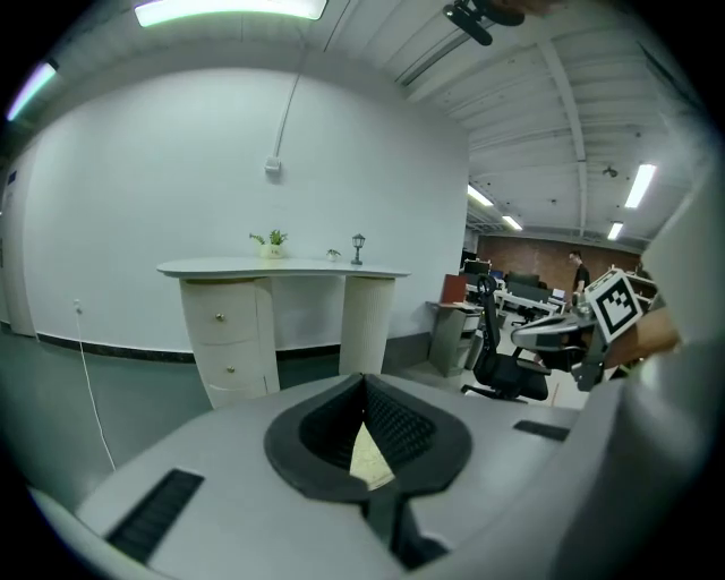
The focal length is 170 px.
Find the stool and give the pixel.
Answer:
[369, 458]

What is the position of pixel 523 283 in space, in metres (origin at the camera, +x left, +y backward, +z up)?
(-3.192, -2.684, 0.131)

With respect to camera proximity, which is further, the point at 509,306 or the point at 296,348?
the point at 509,306

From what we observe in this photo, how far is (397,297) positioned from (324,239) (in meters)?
0.786

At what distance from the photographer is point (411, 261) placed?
4.882 ft

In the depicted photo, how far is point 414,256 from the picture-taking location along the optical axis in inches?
58.66

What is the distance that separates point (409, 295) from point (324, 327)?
0.813m

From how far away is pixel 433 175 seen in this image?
4.458ft

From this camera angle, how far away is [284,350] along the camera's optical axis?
117.2cm

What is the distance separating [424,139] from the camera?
1.218m

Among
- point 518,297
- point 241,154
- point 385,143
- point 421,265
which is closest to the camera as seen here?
point 241,154

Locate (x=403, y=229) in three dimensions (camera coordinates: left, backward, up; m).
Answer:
(-0.335, -1.375, 0.514)

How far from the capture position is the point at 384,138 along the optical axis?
3.564 feet

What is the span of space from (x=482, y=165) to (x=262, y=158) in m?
3.568

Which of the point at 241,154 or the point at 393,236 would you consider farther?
the point at 393,236

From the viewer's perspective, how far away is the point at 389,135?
108.9cm

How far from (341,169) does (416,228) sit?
30.92 inches

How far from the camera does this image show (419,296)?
1.622m
